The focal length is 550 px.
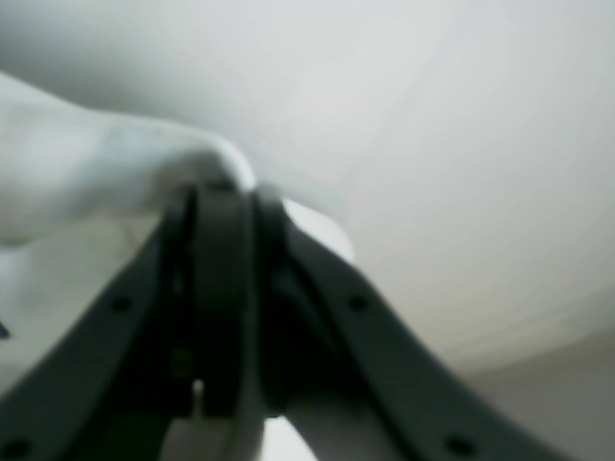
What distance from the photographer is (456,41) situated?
67.1 centimetres

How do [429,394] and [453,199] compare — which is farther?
[453,199]

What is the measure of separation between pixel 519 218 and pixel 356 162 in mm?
328

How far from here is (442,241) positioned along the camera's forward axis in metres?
0.998

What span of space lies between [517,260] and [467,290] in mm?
121

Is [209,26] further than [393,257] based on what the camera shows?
No

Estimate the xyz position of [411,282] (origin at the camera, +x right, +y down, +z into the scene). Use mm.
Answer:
(198, 102, 1098)

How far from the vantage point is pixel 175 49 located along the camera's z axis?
0.631 metres

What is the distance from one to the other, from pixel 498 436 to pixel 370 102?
27.23 inches

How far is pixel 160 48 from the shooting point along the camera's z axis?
0.625 meters

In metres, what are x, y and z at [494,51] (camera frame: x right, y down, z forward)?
(0.216, -0.210, 0.688)

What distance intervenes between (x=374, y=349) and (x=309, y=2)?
594 mm

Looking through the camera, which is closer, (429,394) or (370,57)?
(429,394)

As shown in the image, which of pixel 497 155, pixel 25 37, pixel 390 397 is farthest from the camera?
pixel 497 155

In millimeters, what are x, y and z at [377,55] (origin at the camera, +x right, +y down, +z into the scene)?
(80, -206, 673)

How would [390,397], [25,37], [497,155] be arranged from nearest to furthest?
[390,397] → [25,37] → [497,155]

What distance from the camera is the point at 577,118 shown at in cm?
79.2

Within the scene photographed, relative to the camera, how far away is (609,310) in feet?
4.188

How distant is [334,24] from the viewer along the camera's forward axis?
0.635 meters

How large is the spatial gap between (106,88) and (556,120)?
1.943ft

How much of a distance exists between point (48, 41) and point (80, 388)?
2.089 ft

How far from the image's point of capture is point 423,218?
0.937 m

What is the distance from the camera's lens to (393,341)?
0.078 m
